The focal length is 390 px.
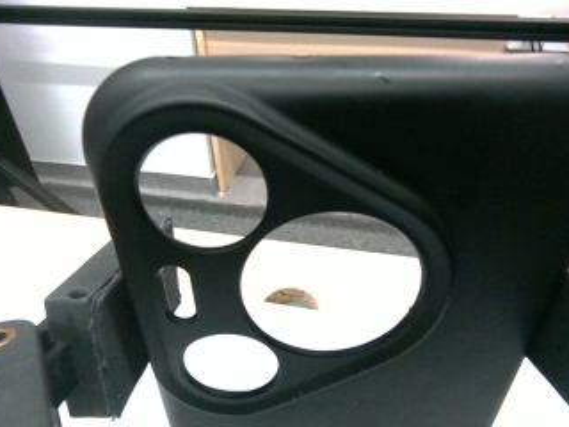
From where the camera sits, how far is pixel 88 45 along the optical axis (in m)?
1.308

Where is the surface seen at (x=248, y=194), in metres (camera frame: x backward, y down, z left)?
(-1.563, -0.075, 0.145)

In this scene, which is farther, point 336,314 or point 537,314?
point 336,314

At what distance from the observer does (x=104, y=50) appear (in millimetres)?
1308

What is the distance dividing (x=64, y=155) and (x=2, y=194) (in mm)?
296

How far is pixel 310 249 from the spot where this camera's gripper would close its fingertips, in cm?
26.3

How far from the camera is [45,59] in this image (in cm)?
137.7

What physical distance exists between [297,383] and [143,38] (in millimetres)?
1394

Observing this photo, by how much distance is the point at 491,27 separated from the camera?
0.769 m

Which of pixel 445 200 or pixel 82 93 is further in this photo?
pixel 82 93

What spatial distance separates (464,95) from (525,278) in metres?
0.036

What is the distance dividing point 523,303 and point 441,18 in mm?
872

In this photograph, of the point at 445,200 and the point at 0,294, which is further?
the point at 0,294

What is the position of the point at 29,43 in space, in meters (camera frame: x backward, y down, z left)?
(-1.356, -0.589, 0.884)

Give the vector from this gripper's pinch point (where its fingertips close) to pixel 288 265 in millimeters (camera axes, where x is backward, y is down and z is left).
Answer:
(-239, 41, 8)

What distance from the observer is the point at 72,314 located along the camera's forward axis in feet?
0.214

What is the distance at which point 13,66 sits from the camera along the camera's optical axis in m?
1.422

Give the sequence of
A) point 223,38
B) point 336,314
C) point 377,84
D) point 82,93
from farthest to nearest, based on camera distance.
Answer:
point 82,93 > point 223,38 > point 336,314 > point 377,84

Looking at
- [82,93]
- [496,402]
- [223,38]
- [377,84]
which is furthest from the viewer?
[82,93]

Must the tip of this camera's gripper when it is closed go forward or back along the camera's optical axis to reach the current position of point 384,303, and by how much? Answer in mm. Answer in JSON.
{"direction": "forward", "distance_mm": 194}

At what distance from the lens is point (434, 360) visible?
7.5 cm

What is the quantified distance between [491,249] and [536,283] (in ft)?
0.040

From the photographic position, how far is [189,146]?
1465 mm

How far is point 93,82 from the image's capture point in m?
1.385

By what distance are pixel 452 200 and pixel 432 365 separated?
0.116ft

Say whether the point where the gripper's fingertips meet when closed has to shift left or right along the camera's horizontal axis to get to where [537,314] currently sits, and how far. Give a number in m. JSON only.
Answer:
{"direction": "right", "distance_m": 0.035}

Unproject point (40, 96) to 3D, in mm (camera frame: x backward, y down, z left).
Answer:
(-1472, -439, 919)
